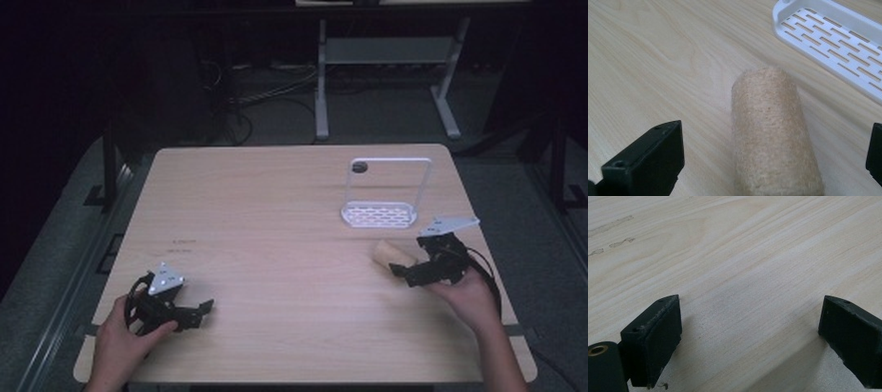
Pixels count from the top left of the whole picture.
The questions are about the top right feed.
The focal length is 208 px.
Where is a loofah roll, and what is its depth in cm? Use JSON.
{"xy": [774, 138], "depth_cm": 10.5}
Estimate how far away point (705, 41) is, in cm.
21.0
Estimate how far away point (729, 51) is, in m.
0.202
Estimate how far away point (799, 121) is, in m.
0.116
